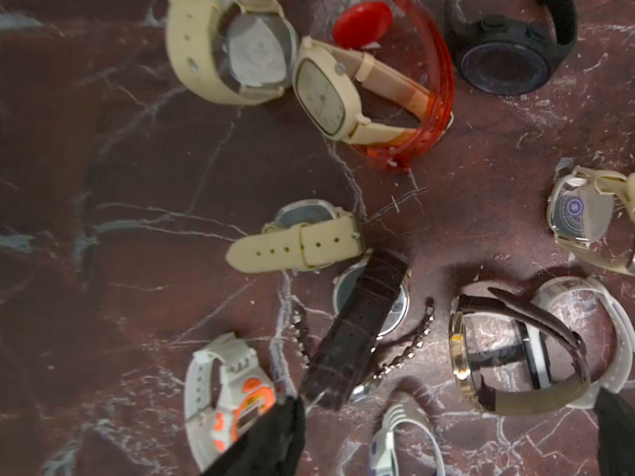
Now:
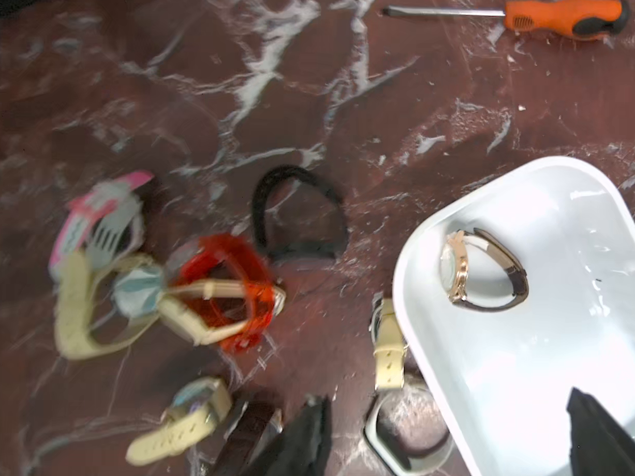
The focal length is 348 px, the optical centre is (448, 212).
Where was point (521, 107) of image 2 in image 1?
out of view
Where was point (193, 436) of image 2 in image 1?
[335, 252]
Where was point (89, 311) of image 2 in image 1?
[216, 17]
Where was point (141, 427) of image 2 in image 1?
[230, 235]
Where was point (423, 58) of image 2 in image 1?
out of view
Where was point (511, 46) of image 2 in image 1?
out of view
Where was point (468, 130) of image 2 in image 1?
out of view
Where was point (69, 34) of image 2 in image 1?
out of view
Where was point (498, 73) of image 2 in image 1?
out of view
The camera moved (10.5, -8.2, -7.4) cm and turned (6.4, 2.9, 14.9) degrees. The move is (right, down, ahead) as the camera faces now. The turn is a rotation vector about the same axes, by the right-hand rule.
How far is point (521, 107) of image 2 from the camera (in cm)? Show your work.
Same point in image 1: out of view, so can't triangulate
Depth: about 29.4 cm
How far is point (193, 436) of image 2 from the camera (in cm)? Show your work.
Same point in image 1: (335, 252)
Lens distortion: small, but non-square pixels can throw off triangulation
Depth: about 20.1 cm
